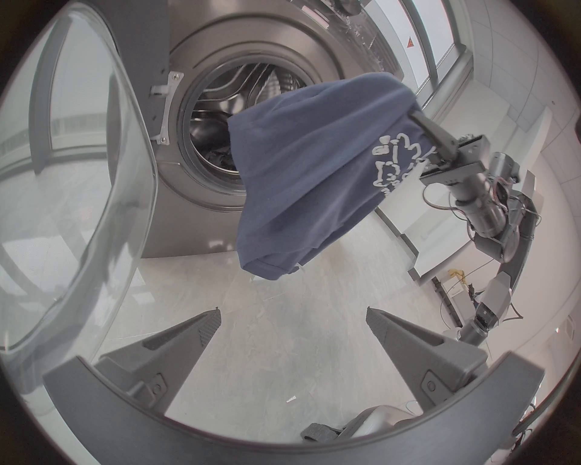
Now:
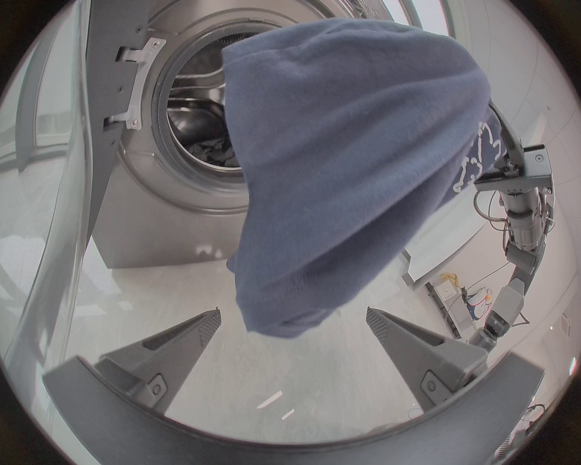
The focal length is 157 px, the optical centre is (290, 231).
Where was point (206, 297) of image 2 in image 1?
[221, 282]
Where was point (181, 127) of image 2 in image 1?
[195, 134]
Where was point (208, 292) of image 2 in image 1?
[223, 278]
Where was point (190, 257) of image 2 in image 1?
[205, 249]
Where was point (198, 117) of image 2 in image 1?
[210, 125]
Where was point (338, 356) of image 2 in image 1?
[338, 341]
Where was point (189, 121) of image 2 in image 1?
[202, 129]
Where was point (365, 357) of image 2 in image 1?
[365, 345]
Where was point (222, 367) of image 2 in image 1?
[233, 342]
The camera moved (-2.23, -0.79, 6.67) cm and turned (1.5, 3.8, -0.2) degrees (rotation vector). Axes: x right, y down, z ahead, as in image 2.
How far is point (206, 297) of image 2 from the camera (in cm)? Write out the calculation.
In image 1: (221, 282)
Lens distortion: too large to triangulate
Depth by eye ≈ 42.5 cm
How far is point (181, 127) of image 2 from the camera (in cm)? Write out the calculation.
In image 1: (195, 134)
Lens distortion: too large to triangulate
Depth by eye ≈ 37.4 cm
